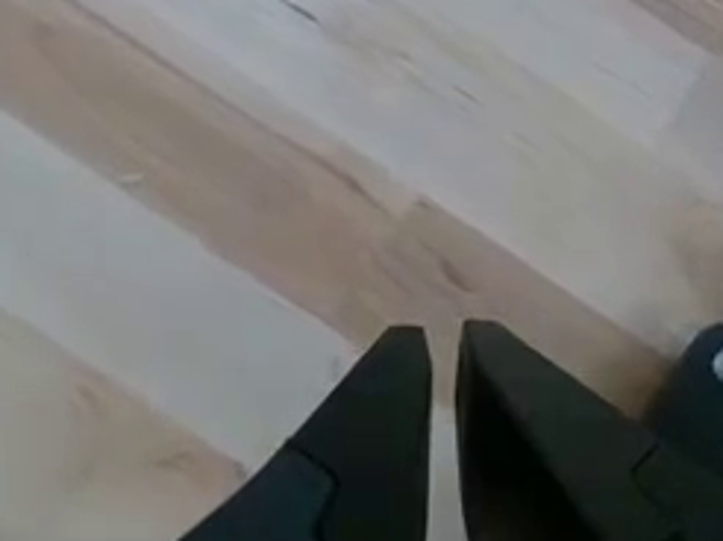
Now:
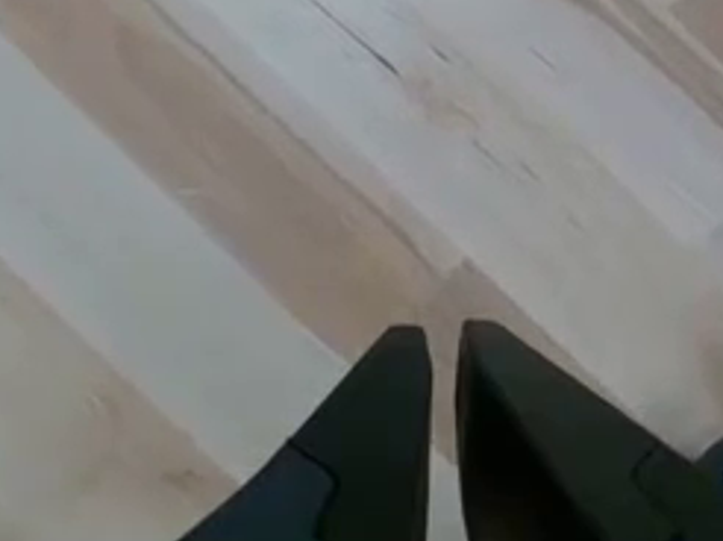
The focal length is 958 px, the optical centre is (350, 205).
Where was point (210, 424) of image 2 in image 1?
[196, 404]
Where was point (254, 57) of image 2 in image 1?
[171, 30]
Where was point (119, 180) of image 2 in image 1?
[58, 178]
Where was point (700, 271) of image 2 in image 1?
[658, 167]
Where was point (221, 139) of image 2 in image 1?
[153, 118]
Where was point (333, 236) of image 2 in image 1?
[282, 196]
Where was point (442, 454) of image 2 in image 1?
on the gripper
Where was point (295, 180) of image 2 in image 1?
[234, 147]
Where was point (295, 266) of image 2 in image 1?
[249, 232]
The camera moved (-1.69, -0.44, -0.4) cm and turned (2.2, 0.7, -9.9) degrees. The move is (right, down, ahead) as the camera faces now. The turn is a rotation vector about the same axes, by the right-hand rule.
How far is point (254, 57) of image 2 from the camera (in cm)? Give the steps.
Same point in image 1: (171, 30)
Lens distortion: small
Without the rotation = (171, 30) rotated by (-2.2, -0.7, 9.9) degrees = (190, 38)
Shift in x = 190 - 254 = -64 px
Pixels from centre = 190 - 350 = -160 px
Depth = (focal length * move right - pixels from centre * move ahead) / shift = (958 * (-1.69) - (-160) * (-0.4)) / (-64) = (-1619.02 - 64) / (-64) = -1683.02 / (-64) = 26.3 cm
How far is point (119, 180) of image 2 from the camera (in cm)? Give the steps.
Same point in image 1: (58, 178)
Lens distortion: small
Without the rotation = (58, 178) rotated by (-2.2, -0.7, 9.9) degrees = (51, 164)
Shift in x = 51 - 119 = -68 px
Pixels from centre = 51 - 350 = -299 px
Depth = (focal length * move right - pixels from centre * move ahead) / shift = (958 * (-1.69) - (-299) * (-0.4)) / (-68) = (-1619.02 - 119.6) / (-68) = -1738.62 / (-68) = 25.6 cm
